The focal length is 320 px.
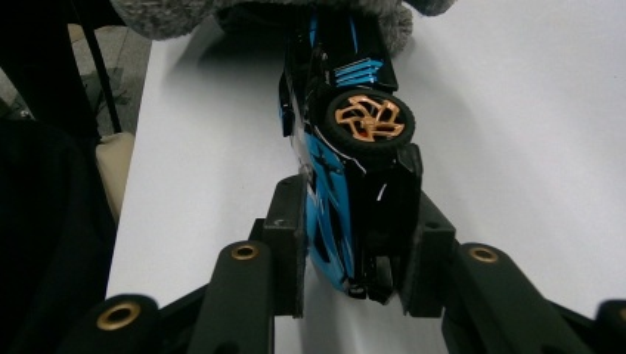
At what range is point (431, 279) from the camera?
69 millimetres

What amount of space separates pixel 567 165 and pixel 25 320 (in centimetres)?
28.2

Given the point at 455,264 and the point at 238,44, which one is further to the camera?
the point at 238,44

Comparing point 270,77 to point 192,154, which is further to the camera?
point 270,77

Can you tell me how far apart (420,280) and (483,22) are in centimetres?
23.4

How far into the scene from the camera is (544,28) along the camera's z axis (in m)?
0.23

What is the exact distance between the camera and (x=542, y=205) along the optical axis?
0.14 meters

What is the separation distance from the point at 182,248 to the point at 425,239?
99 millimetres

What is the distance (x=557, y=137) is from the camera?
0.16 m

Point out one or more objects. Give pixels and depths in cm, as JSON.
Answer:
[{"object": "toy car", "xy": [343, 161], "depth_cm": 6.6}]

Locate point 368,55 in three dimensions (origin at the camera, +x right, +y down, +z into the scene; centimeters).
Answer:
(1.5, -3.3, 8.7)

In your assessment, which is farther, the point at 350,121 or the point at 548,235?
the point at 548,235

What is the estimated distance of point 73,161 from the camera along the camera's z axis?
0.24m

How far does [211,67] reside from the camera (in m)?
0.20

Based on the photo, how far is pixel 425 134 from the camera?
16.5 centimetres

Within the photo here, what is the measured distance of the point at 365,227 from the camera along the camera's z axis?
0.07m

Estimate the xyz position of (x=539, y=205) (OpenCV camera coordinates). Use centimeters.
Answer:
(9.9, 1.3, 13.9)

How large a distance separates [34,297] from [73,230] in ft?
0.14
